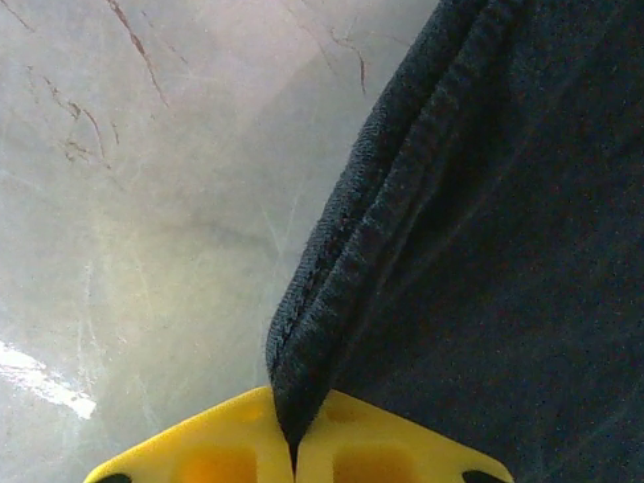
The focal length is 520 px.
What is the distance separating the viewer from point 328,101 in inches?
3.88

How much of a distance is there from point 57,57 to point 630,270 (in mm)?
144

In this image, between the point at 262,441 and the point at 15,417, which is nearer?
the point at 262,441

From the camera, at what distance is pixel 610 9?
10.5cm

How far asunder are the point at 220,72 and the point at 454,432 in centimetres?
10.4

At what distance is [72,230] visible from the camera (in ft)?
0.297

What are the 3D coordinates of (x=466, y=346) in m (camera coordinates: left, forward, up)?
(-0.034, 0.126, -0.025)

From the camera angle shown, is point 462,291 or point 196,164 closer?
point 196,164

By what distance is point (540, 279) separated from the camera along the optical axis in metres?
0.130

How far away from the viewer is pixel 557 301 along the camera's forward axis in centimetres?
13.5

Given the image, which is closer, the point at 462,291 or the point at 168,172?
the point at 168,172

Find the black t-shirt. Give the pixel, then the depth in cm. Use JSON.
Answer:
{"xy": [536, 232], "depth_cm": 12.4}

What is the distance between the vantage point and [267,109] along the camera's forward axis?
0.311ft

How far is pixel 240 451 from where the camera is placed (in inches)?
2.77

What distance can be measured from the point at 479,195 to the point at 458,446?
2.18 inches

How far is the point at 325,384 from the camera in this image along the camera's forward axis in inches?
3.07

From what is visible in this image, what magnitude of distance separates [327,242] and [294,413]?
26 mm

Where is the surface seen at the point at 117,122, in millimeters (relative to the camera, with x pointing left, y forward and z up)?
(35, 86, 20)
